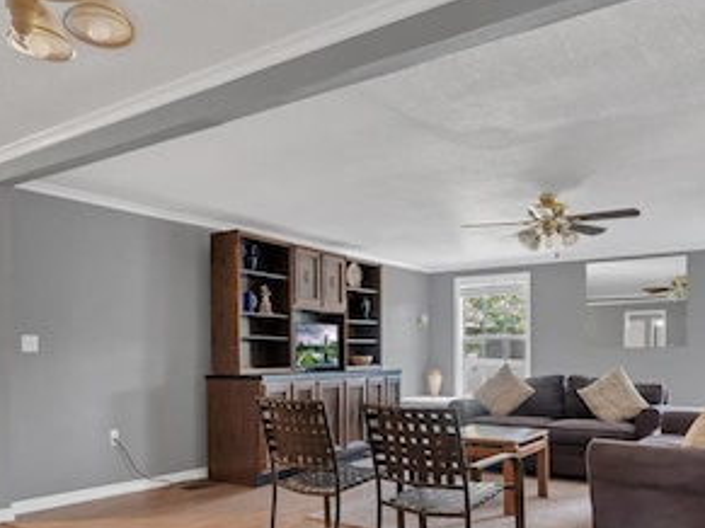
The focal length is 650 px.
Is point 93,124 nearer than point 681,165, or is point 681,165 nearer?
point 93,124

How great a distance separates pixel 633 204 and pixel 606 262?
8.85 ft

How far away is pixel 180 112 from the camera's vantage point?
10.4 ft

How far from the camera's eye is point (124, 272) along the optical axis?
18.0 ft

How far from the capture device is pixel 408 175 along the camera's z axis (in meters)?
4.76

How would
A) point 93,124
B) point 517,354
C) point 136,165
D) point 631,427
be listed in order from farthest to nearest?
1. point 517,354
2. point 631,427
3. point 136,165
4. point 93,124

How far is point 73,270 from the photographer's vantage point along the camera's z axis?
16.7 ft

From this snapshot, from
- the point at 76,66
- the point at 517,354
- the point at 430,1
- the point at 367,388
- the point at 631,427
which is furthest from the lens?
the point at 517,354

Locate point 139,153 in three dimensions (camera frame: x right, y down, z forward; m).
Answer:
(-1.37, -0.68, 4.25)

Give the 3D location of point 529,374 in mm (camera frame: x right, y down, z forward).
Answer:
(2333, 1499, 8636)

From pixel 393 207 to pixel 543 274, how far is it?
3634mm

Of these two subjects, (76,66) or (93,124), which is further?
(93,124)

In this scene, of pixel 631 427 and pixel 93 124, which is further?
pixel 631 427

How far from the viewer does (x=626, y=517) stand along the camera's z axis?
336cm

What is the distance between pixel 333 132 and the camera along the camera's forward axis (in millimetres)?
3855

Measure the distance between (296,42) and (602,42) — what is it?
123 cm

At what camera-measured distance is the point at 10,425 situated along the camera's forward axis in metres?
4.38

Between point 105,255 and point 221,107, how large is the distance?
282 centimetres

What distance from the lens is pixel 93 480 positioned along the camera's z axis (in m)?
4.96

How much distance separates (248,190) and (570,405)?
402 cm

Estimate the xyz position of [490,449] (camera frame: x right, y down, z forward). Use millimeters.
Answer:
(905, 1233, 4210)

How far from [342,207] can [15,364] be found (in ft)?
9.42

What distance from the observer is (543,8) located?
220 cm
